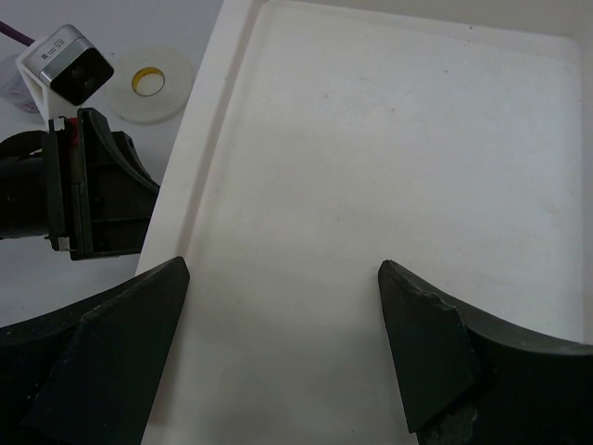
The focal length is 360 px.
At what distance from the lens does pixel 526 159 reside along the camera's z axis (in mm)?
160

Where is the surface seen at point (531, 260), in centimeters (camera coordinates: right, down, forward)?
(9.7, 1.3, 14.8)

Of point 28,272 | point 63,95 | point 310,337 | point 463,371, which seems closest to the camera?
point 463,371

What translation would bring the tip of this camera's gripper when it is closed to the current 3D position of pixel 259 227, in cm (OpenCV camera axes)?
(-0.9, -1.7, 0.6)

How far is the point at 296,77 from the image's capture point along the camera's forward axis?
17.4 cm

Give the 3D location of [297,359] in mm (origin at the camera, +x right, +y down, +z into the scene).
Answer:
(0, 51, 141)

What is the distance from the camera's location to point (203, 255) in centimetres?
15.2

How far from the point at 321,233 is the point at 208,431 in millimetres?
88

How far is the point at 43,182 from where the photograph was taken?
0.231 m

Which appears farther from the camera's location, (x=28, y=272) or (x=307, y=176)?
(x=28, y=272)

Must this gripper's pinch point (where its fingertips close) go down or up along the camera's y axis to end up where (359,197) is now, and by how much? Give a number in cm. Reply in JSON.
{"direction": "up", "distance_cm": 3.0}

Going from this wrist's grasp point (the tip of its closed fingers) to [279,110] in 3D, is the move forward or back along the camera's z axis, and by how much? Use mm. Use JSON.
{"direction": "forward", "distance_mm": 20}

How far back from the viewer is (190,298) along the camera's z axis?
0.484ft

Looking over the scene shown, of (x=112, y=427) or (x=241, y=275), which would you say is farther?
(x=241, y=275)

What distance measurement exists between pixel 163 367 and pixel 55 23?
0.554 metres

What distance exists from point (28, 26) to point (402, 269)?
0.601 m

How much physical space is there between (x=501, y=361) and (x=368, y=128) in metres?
0.125

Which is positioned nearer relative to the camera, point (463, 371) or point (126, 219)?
point (463, 371)

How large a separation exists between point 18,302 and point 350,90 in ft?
1.374

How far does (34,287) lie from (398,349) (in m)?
0.420

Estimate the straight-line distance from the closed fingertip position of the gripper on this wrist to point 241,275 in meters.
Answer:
0.017

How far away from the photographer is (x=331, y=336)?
143mm

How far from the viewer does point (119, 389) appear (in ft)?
0.315

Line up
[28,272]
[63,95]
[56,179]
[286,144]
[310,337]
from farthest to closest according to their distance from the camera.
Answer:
[28,272] → [63,95] → [56,179] → [286,144] → [310,337]

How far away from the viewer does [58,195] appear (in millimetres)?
220

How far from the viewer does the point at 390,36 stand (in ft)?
0.591

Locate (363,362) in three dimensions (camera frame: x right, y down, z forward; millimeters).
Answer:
(26, 52, 140)
